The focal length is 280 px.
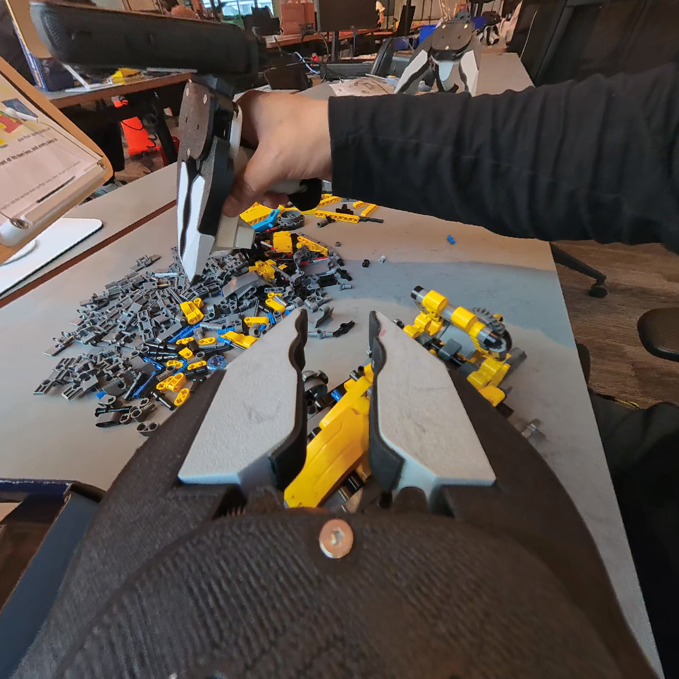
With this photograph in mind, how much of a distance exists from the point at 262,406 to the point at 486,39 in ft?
10.36

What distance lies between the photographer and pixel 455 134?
0.22m

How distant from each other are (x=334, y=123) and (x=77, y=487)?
0.932 feet

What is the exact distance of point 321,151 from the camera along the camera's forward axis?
236 millimetres

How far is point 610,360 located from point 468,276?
3.684ft

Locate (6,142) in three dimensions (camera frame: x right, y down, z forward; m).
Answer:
(-0.383, -0.227, 0.328)

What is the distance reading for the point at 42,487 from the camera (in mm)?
133

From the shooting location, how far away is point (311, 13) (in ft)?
10.19

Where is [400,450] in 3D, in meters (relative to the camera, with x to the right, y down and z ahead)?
(0.015, 0.027, 0.069)

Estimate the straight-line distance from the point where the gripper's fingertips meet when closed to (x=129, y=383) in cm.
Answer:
19.8

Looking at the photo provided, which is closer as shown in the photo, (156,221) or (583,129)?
(583,129)

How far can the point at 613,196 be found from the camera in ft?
0.71

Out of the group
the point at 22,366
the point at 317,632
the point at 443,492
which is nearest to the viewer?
the point at 317,632

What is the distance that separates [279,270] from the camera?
0.33 metres

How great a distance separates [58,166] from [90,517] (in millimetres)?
451

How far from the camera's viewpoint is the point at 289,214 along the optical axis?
1.402 ft

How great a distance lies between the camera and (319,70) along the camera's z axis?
920 mm

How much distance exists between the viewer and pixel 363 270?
1.121 ft

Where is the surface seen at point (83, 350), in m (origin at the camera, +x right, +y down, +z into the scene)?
(-0.242, 0.011, 0.269)

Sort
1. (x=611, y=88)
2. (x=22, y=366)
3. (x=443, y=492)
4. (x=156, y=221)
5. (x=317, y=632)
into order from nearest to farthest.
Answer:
(x=317, y=632) → (x=443, y=492) → (x=611, y=88) → (x=22, y=366) → (x=156, y=221)

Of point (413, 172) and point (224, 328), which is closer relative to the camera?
point (413, 172)

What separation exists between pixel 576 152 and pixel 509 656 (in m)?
0.29

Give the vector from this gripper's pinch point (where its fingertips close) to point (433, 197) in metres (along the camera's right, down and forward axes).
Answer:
(0.083, -0.110, 0.098)

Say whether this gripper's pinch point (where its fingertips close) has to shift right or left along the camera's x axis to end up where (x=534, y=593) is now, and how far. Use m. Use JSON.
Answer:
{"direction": "right", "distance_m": 0.030}

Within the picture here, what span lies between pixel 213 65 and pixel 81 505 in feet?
0.89

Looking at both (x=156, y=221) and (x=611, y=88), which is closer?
(x=611, y=88)

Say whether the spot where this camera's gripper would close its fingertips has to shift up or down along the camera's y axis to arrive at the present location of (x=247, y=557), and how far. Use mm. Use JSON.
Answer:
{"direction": "down", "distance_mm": 51}
